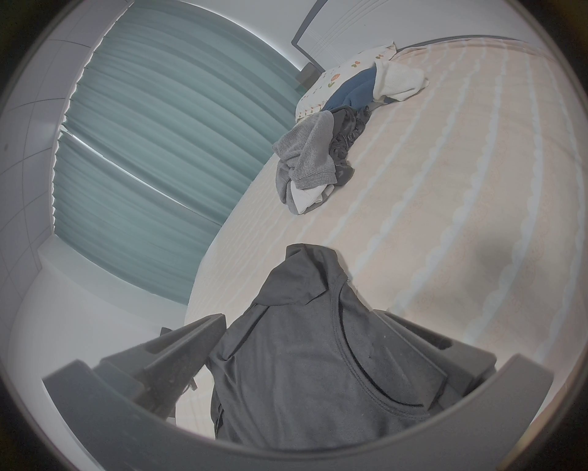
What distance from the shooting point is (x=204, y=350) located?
2.53 inches

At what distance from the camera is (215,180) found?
1395 millimetres

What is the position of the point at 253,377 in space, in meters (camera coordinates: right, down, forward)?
(-0.076, 0.270, 0.233)

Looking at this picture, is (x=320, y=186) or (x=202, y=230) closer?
(x=320, y=186)

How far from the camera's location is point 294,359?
19.9 cm

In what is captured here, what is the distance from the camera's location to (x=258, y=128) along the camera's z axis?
1.261m

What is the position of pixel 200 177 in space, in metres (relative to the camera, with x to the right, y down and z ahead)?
(-0.888, -0.553, 1.335)

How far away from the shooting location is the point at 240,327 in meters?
0.338

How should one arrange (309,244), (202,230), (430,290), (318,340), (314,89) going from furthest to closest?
(202,230) → (314,89) → (309,244) → (318,340) → (430,290)

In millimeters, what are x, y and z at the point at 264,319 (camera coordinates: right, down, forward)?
(-59, 168, 292)

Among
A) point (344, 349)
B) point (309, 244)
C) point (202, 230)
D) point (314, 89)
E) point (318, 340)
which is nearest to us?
point (344, 349)

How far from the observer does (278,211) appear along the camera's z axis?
49.3cm

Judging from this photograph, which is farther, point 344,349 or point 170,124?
point 170,124

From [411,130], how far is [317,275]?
1.037ft

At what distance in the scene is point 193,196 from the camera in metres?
1.406

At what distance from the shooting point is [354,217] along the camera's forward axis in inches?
9.75

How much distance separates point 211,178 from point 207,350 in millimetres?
1619

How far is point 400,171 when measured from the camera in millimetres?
211

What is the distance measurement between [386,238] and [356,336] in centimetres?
12.8

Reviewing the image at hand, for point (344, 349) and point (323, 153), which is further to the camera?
point (323, 153)

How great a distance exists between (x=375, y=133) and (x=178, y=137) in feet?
5.165

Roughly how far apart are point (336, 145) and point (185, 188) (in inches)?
61.14

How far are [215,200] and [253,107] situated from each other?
0.958m
